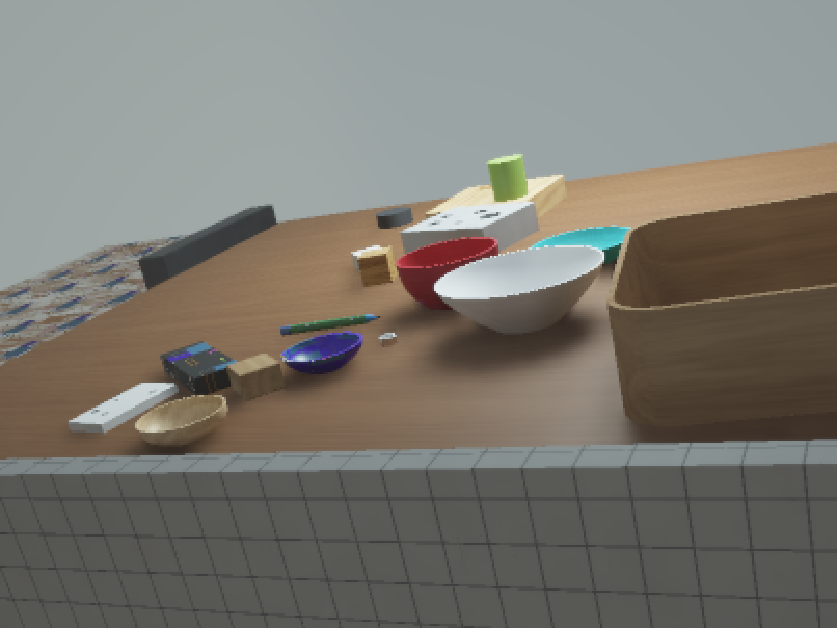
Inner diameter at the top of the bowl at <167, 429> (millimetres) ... 79
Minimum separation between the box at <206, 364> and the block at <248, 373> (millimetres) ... 15
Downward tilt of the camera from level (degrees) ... 15
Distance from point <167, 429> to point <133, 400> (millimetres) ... 109
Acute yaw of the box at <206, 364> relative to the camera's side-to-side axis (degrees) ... 62
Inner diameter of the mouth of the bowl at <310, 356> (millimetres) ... 77
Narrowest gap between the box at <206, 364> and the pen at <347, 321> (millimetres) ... 85
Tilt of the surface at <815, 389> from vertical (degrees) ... 0
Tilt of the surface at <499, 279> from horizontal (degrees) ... 47
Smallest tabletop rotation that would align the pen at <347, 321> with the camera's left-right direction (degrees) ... 14
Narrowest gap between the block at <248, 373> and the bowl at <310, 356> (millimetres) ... 8
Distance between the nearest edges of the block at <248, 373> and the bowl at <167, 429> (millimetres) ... 36
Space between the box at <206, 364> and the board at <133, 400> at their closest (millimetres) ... 9
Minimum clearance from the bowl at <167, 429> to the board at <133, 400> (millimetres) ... 70
